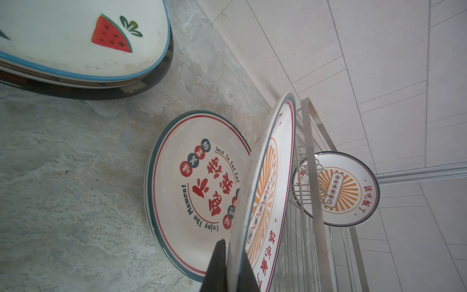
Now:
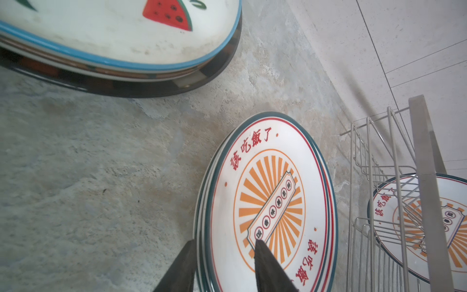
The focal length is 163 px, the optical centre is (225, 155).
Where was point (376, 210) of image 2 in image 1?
[297, 183]
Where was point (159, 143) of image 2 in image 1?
[111, 135]
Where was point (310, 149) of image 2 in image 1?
[239, 139]
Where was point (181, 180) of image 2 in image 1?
[133, 164]
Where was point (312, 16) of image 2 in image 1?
[236, 40]
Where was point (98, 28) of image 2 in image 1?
[58, 51]
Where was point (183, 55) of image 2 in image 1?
[126, 69]
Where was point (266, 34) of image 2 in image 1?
[198, 53]
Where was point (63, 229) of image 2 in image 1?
[33, 201]
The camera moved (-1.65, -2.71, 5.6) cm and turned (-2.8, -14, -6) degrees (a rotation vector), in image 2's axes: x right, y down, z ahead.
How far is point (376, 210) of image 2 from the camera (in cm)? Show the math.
In image 1: (297, 183)
Lens distortion: small
Without the rotation = (297, 183) rotated by (2.8, 14, 6) degrees = (347, 189)
Parallax in x = 347 - 376 = -29 px
Pixels from centre = 347 - 225 = 122 px
Depth = (focal length * move right - pixels from centre * move ahead) / parallax = (163 * (-1.65) - 122 * 5.6) / (-29) = (-268.95 - 683.2) / (-29) = -952.15 / (-29) = 32.8 cm
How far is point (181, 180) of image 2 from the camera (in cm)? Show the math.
In image 1: (133, 164)
Lens distortion: small
Without the rotation = (133, 164) rotated by (2.8, 14, 6) degrees = (180, 149)
Parallax in y = 149 - 180 = -31 px
Pixels from centre = 149 - 155 = -6 px
Depth = (focal length * move down - pixels from centre * move ahead) / parallax = (163 * (-2.71) - (-6) * 5.6) / (-31) = (-441.73 - (-33.6)) / (-31) = -408.13 / (-31) = 13.2 cm
